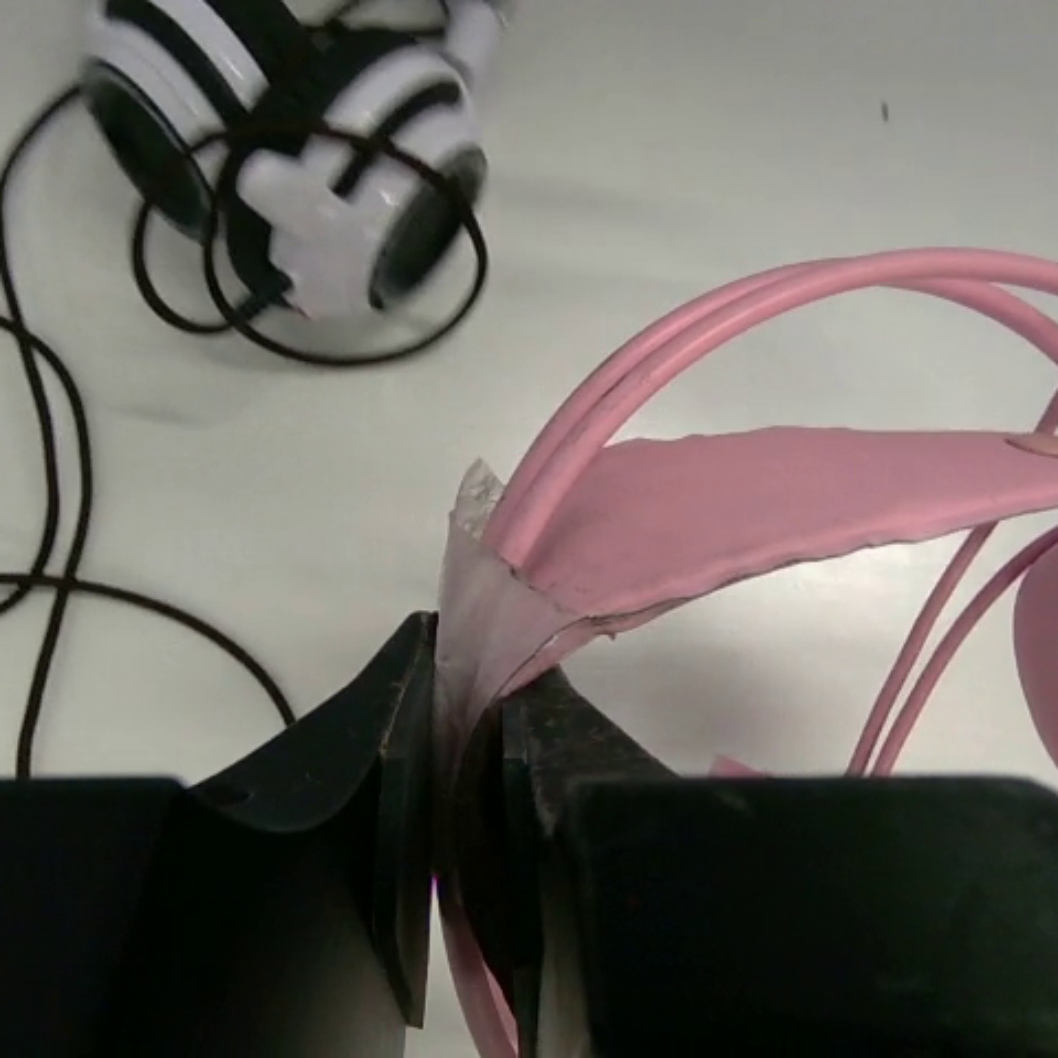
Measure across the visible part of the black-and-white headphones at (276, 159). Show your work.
True size ≈ 12.8 cm
Endpoints: (117, 159), (483, 159)
Size in the image = 483 - 117 = 366 px
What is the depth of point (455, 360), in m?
0.347
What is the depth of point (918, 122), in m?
0.377
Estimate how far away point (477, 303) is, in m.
0.351
